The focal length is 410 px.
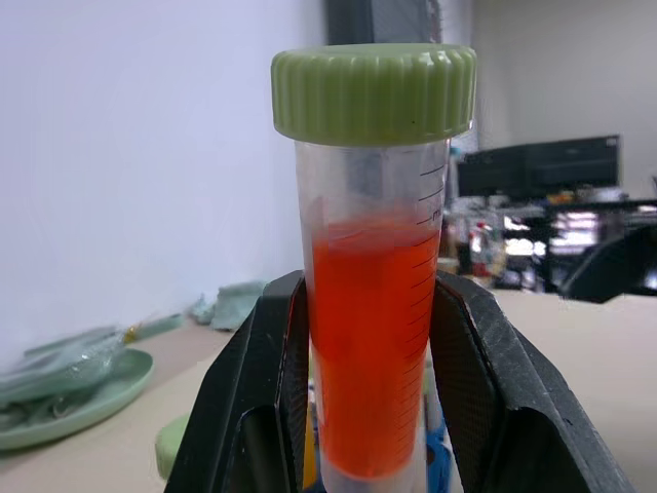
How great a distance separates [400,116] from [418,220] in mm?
19

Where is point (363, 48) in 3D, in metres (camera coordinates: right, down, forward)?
(0.006, -0.032, 0.064)

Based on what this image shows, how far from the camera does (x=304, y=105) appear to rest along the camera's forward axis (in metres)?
0.064

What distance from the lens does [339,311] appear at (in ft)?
0.262

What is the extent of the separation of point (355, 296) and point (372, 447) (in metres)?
0.043

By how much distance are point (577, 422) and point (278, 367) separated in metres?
0.043

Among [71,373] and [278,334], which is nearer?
[278,334]

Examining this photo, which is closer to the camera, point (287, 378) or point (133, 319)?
point (287, 378)

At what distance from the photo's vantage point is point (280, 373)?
0.206 ft

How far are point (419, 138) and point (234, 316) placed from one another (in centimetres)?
62.9

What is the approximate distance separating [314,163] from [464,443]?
5.5 centimetres

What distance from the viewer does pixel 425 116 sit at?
0.201 ft

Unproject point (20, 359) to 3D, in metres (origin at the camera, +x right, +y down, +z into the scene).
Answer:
(-0.396, 0.143, 0.514)

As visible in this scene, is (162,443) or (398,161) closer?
(398,161)

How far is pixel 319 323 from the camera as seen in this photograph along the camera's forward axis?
85mm

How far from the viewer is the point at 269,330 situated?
71mm

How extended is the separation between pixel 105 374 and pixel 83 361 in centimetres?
3.1

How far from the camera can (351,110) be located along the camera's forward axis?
6.1cm

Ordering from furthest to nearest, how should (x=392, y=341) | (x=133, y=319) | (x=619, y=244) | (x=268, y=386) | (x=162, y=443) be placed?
(x=133, y=319) > (x=619, y=244) > (x=162, y=443) > (x=392, y=341) > (x=268, y=386)

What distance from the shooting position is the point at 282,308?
0.253ft

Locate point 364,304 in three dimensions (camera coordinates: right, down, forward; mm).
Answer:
(7, 11, 77)

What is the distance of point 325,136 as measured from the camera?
2.52 inches

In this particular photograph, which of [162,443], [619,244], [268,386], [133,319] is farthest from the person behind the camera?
[133,319]
